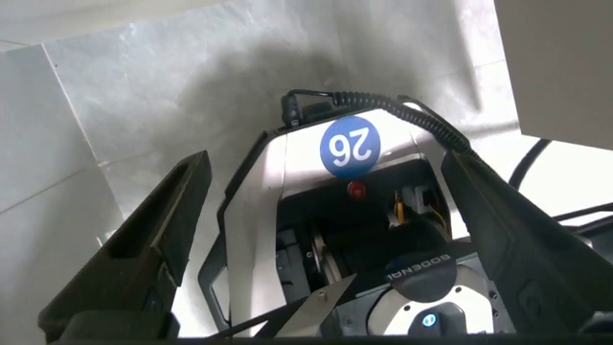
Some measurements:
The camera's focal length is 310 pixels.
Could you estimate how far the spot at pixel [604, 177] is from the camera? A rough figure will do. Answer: 92 centimeters.
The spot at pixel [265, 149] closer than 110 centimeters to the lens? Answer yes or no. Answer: Yes.
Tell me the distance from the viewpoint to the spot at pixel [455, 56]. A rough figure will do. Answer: 73 centimeters.
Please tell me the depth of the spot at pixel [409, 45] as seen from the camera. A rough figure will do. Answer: 70 centimeters.
